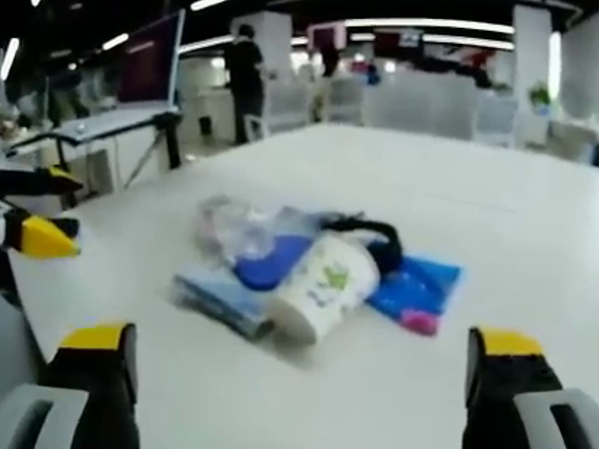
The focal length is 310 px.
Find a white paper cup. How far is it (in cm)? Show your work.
Pixel: (335, 276)
Endpoints: (297, 263), (347, 312)
Span in the image = √((347 − 297)² + (312 − 263)²) = 70 px
True span ≈ 5.7 cm
Distance from the camera = focal length × true span / span in the image = 310 × 5.7 / 70 = 25.2 cm
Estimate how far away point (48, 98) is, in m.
1.117
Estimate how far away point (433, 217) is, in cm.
44.2
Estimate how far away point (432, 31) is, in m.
4.928
